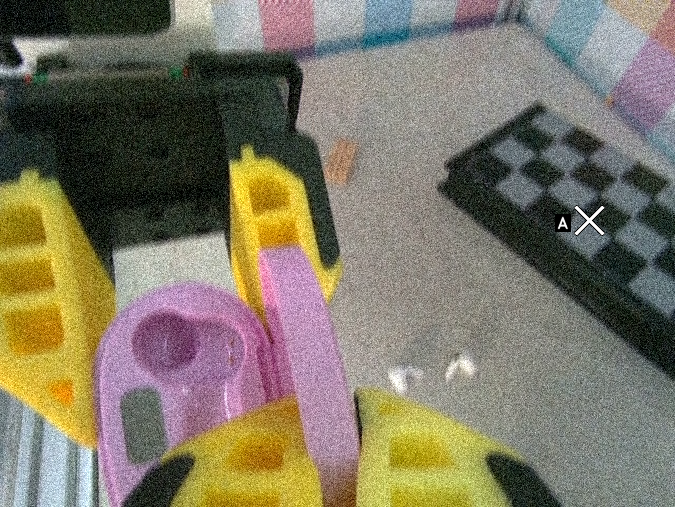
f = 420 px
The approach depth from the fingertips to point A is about 331 mm.
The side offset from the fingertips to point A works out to 264 mm right.
